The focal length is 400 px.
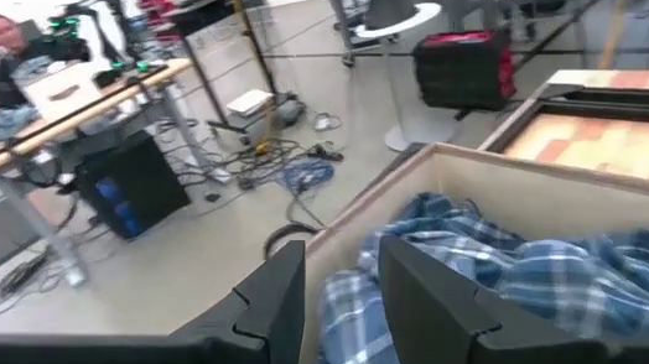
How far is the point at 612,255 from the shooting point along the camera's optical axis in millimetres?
269

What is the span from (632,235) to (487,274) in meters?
0.111

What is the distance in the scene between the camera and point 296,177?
2354 millimetres

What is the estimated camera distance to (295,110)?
10.154ft

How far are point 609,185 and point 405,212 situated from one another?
15.5 cm

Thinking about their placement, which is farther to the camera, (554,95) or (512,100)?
(512,100)

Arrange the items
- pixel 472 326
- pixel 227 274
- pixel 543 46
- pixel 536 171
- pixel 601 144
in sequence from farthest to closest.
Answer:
pixel 543 46
pixel 227 274
pixel 601 144
pixel 536 171
pixel 472 326

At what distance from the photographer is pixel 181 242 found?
2.202 meters

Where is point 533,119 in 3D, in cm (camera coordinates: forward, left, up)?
(76.5, -39.0, 11.7)

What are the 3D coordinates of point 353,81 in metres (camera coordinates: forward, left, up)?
(3.382, -0.238, 0.842)

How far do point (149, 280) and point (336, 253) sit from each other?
1.941 meters

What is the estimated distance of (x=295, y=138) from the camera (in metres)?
2.804

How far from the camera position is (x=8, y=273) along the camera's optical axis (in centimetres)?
251.6

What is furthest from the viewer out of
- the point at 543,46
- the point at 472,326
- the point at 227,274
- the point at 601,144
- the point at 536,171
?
the point at 543,46

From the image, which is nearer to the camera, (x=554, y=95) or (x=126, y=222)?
(x=554, y=95)

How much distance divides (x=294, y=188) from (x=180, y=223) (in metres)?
0.735

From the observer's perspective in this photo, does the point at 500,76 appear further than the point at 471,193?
Yes

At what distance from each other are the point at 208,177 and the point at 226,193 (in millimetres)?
331

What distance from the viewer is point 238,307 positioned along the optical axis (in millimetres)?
66

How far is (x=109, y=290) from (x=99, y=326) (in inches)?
9.91

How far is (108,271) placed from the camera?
2.179 meters

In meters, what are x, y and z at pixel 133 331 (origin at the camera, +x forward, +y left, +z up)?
(1.722, 0.849, -0.661)

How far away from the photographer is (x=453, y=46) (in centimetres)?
218.1
